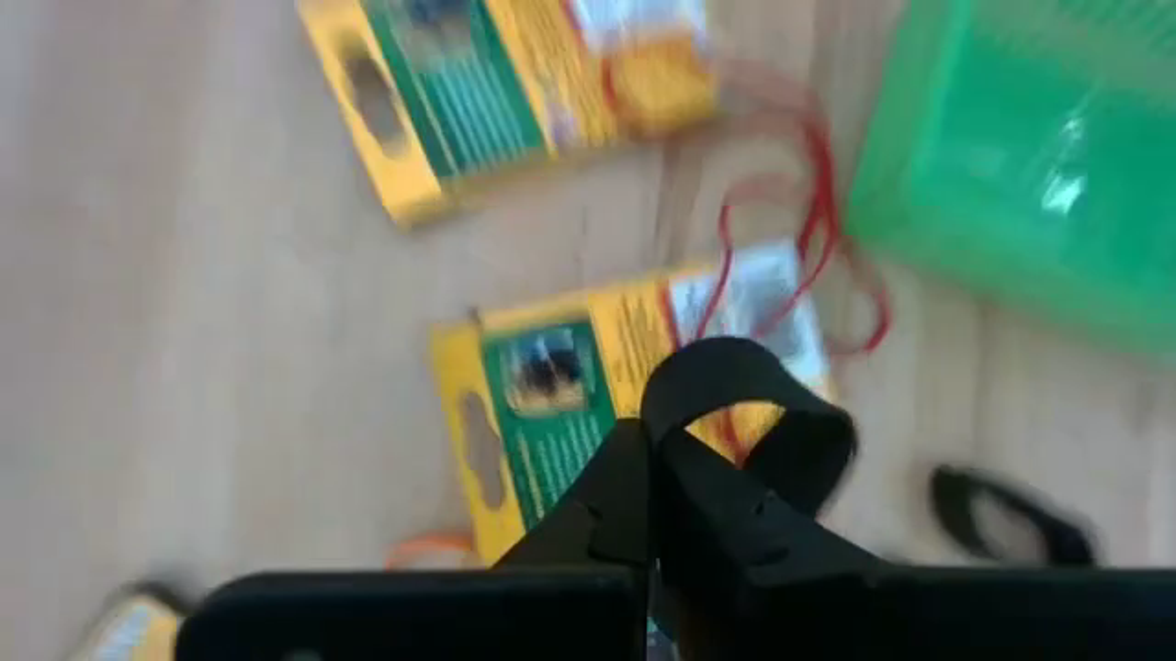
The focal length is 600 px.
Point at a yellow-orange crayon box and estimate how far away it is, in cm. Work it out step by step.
Location: (484, 85)
Edge pixels: (342, 112), (713, 112)
Apparent span = 713 - 342 = 371 px
Actual span ≈ 11.0 cm
Distance = focal length × actual span / apparent span = 600 × 11.0 / 371 = 17.8 cm
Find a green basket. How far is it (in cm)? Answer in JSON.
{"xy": [1015, 186], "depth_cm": 20.6}
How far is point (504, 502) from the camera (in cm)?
16.4
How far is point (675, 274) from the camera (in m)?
0.175
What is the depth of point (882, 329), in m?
0.194
